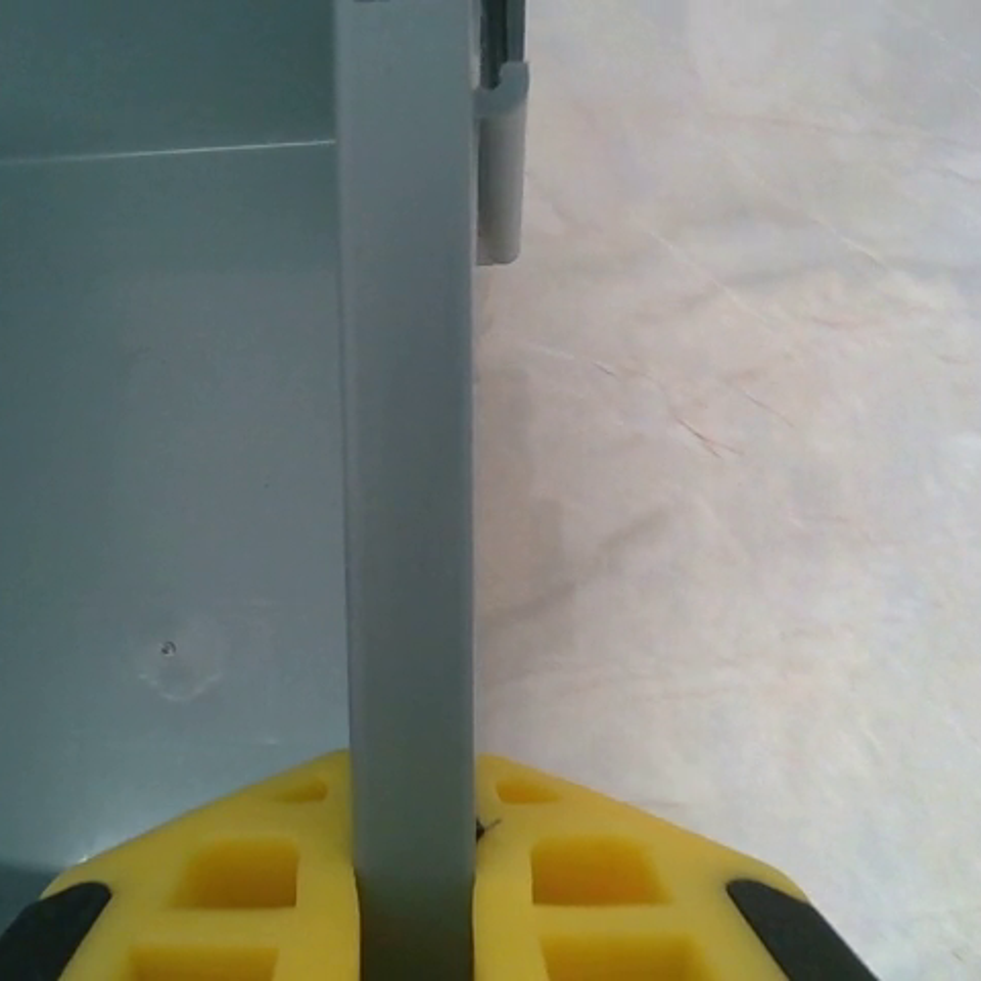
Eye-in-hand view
Find the depth of the dark grey bin at (105, 471). (in centimetres) Use a full sentence.
Answer: Seen from the camera, the dark grey bin at (105, 471) lies at a depth of 18.9 cm.
Must the end effector translate rightward to align with the dark grey bin at (105, 471)?
Answer: nope
